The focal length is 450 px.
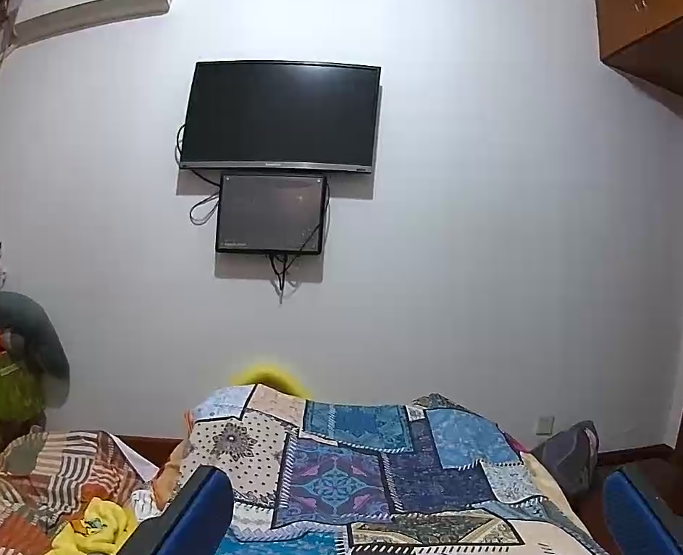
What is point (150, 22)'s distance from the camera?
1.600 m

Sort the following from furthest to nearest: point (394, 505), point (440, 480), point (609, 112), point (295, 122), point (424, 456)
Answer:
point (609, 112)
point (295, 122)
point (424, 456)
point (440, 480)
point (394, 505)

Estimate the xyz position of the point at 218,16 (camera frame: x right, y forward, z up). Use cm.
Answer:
(-56.4, 161.8, 111.9)

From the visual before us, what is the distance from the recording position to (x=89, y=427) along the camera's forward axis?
163.7cm

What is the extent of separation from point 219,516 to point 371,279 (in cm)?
160.1

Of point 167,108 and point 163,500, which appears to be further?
point 167,108

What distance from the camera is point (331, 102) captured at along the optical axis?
62.43 inches

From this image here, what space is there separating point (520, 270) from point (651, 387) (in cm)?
100.8

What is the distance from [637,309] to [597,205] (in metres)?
0.547

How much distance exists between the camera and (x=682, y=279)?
1.785 metres

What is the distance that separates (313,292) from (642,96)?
1866mm

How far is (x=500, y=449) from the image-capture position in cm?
89.8

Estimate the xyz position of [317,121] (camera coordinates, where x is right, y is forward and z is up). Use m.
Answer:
(-0.103, 1.586, 0.579)

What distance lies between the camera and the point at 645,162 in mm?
1749

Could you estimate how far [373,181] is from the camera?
66.14 inches

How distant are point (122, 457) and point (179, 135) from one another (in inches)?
46.92

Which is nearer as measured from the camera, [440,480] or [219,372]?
[440,480]

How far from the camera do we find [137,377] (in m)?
1.647

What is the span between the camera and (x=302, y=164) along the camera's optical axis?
1.588m

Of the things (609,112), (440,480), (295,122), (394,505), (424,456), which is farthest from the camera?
(609,112)

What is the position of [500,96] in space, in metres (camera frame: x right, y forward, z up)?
(0.632, 1.697, 0.788)

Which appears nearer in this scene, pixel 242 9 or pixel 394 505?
pixel 394 505

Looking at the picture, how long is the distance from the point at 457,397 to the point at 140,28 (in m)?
2.130
